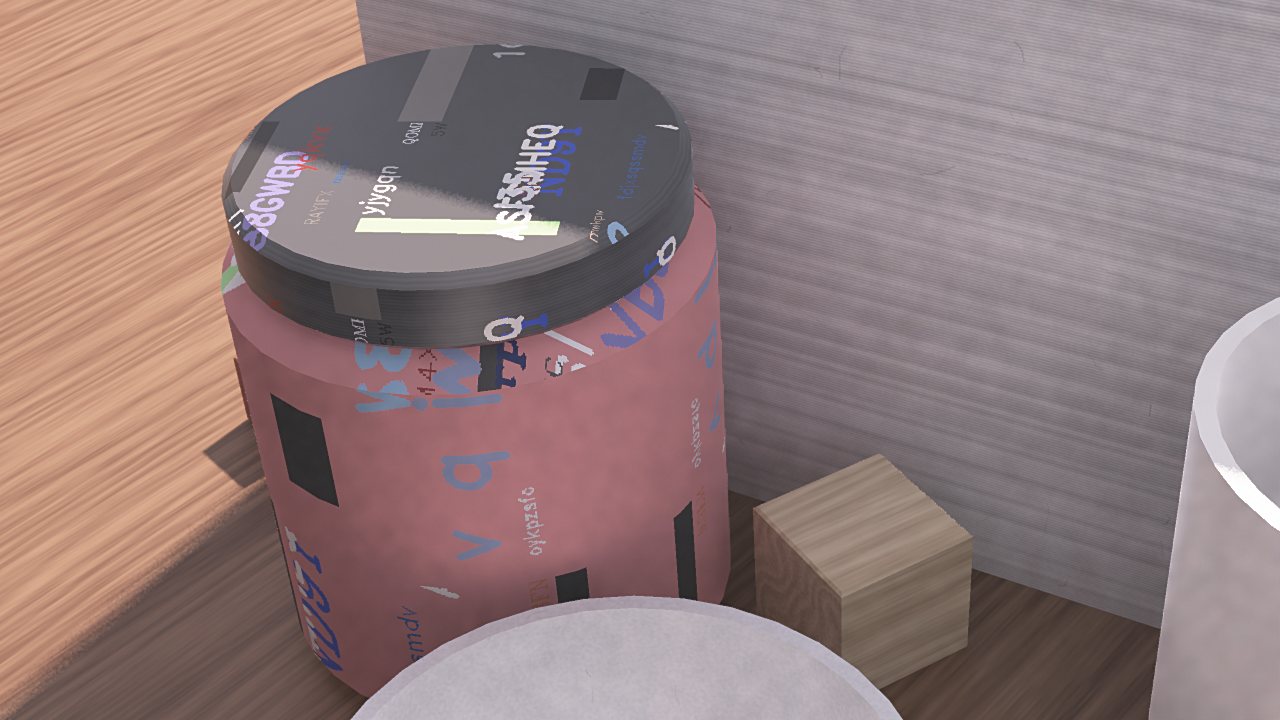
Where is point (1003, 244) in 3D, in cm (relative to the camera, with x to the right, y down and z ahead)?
(6.5, -2.1, 33.5)

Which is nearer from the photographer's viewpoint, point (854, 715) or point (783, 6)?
point (854, 715)

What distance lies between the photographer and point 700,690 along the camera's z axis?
1.066 feet

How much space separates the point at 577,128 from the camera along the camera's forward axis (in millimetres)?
330

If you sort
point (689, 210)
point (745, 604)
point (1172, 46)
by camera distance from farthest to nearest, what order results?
point (745, 604), point (689, 210), point (1172, 46)

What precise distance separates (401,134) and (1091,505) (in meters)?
0.147

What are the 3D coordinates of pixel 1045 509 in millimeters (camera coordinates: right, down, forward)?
(78, 29, 364)

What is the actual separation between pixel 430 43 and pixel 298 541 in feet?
0.346

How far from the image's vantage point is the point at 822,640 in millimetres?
351

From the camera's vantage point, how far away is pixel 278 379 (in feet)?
1.039

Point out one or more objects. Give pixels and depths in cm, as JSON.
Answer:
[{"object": "cube", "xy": [866, 569], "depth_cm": 34.2}]

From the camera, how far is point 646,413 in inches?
12.65

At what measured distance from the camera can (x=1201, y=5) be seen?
292mm

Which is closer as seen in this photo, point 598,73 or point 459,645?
point 459,645

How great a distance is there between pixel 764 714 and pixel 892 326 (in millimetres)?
81

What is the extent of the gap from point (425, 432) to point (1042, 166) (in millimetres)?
114

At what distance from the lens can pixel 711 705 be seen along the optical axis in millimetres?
325

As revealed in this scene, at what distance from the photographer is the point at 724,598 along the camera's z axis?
381mm
